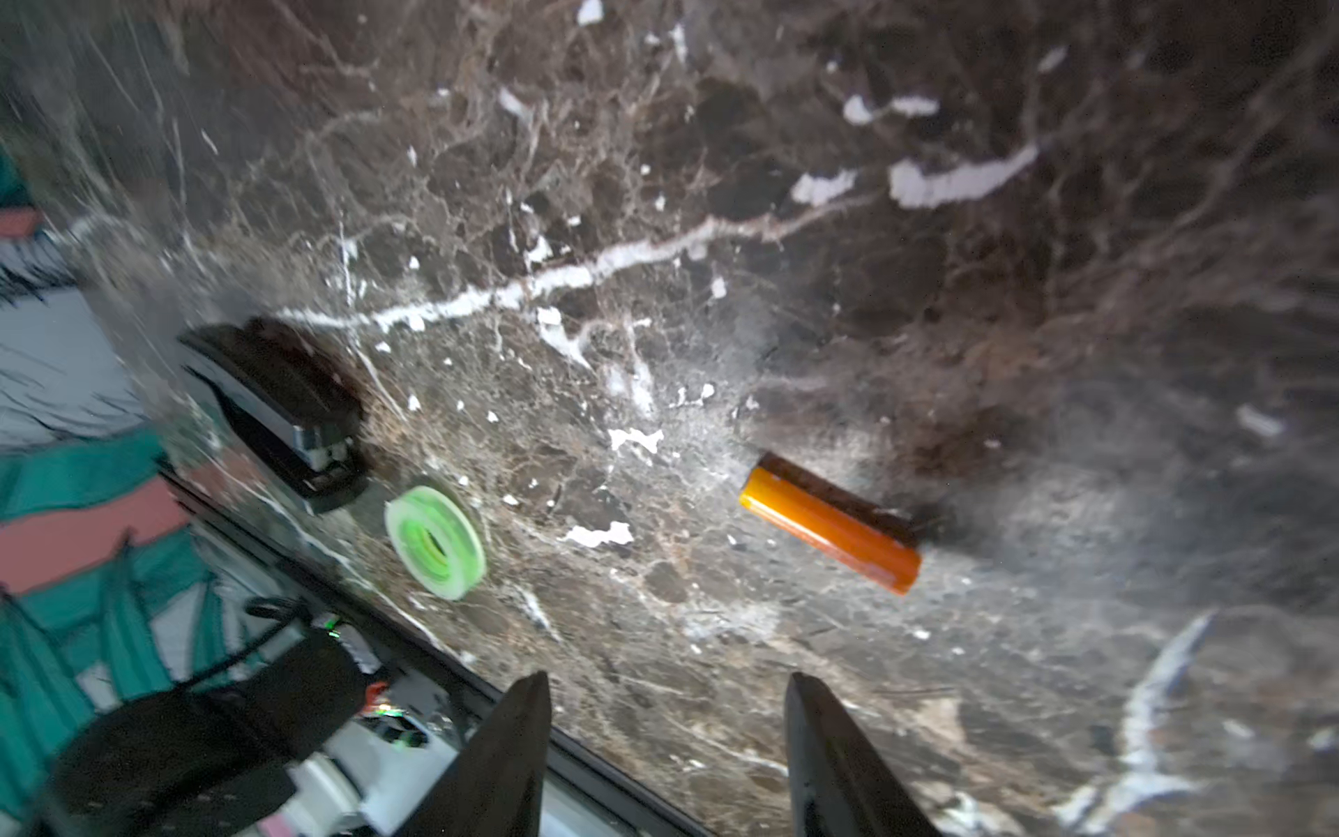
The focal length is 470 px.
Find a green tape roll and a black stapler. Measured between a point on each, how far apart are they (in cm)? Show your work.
Green tape roll: pixel (457, 553), depth ≈ 20.1 cm
Black stapler: pixel (286, 408), depth ≈ 19.3 cm
Difference across the image ≈ 8.9 cm
Depth difference = 20.1 − 19.3 = 0.8 cm
Distance = √(difference across the image² + depth difference²) = √(8.9² + 0.8²) = 8.9 cm
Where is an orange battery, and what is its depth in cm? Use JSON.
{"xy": [774, 498], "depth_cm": 11.5}
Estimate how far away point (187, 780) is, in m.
0.228
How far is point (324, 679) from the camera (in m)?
0.293
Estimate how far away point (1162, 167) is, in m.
0.070
